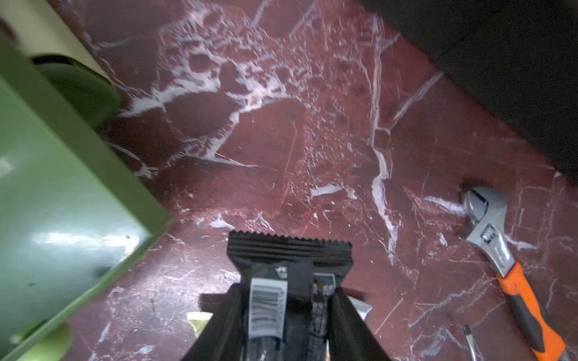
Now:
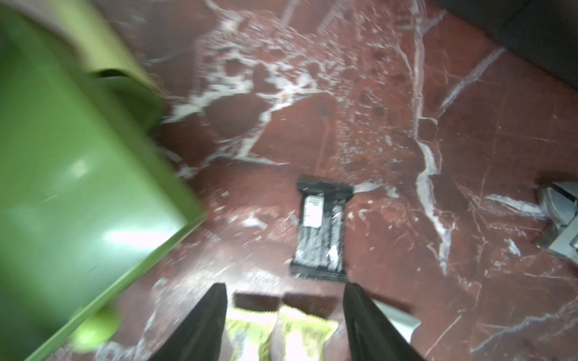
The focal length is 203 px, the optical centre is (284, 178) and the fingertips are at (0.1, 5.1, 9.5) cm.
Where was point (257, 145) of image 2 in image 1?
[225, 146]
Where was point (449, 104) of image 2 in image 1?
[400, 118]
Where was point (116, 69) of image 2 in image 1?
[58, 55]
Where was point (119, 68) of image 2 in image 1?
[62, 53]
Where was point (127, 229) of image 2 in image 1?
[75, 238]
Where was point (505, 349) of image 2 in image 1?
[433, 322]
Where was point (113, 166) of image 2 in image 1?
[54, 164]
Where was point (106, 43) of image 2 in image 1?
[45, 22]
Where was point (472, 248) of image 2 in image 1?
[413, 241]
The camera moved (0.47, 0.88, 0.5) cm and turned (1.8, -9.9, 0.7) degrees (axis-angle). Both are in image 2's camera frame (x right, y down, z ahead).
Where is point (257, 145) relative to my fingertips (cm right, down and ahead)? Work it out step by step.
Match in image 1: (225, 146)
Lens distortion: small
Without the rotation = (225, 146) rotated by (-1.8, 9.9, -0.7) degrees = (261, 154)
Shift in y = 154 - 145 = 9 px, too small to triangulate
Depth ≈ 21.6 cm
Right of the camera ≈ -2.8 cm
Down from the camera ≈ -3.2 cm
From the fingertips = (right, down, depth) - fingertips = (-2.8, -3.2, 21.6) - (0.1, 5.1, 9.5) = (-2.9, -8.3, 12.1) cm
Between the fingers? no
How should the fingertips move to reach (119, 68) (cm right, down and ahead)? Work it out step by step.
Match in image 1: (62, 53)
Lens distortion: small
Without the rotation = (62, 53) rotated by (-1.8, 9.9, -0.7) degrees = (129, 81)
Shift in y = 81 - 68 = 13 px
Pixels from centre = 81 - 178 = -97 px
Depth = (focal length × move down - pixels from centre × move ahead) / shift = (203 × 0.88 - (-97) × 0.5) / 13 = (178.64 - (-48.5)) / 13 = 227.14 / 13 = 17.5 cm
Right of the camera ≈ -14.2 cm
Down from the camera ≈ -8.8 cm
From the fingertips = (right, down, depth) - fingertips = (-14.2, -8.8, 17.5) - (0.1, 5.1, 9.5) = (-14.3, -13.9, 8.0) cm
Between the fingers? no
